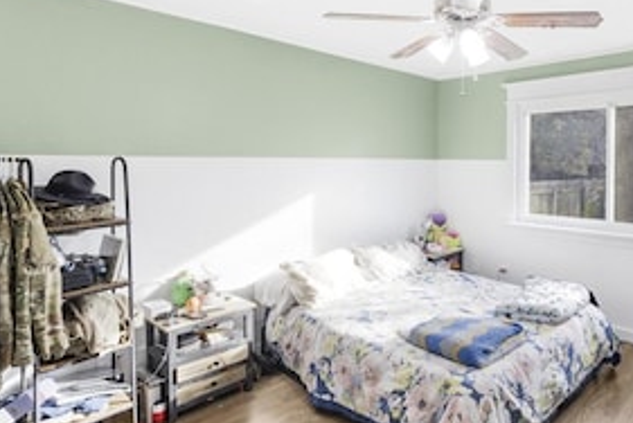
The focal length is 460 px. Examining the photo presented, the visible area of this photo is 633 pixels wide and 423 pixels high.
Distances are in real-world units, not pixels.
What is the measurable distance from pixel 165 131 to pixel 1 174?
799mm

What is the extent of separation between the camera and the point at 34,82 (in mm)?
2984

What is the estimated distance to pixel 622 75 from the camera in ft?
9.72

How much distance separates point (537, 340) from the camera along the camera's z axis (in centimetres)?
241

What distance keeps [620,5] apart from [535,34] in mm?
748

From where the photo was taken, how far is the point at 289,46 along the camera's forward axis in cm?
374

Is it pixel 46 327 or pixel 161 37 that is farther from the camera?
pixel 161 37

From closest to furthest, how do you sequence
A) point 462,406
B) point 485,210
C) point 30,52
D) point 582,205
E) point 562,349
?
point 462,406, point 562,349, point 30,52, point 582,205, point 485,210

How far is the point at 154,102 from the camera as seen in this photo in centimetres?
329

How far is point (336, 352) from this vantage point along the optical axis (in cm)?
285

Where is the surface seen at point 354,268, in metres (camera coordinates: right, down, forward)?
(0.38, 0.42, 3.71)

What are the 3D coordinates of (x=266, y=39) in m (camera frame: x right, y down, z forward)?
(-0.28, -1.31, 3.62)

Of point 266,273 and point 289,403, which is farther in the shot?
point 266,273

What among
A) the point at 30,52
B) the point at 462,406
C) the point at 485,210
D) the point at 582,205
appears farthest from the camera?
the point at 485,210

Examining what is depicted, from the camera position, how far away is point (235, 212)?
3.61m

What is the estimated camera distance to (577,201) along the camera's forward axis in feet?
11.6

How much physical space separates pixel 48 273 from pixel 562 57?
3.57 metres

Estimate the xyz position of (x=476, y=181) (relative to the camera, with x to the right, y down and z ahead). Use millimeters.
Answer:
(1634, -311, 4317)

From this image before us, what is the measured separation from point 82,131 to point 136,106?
12.2 inches

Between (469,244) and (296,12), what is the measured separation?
2.72m

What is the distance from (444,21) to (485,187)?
2568 mm

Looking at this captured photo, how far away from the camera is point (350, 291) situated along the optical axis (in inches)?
139

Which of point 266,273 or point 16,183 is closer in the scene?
point 16,183
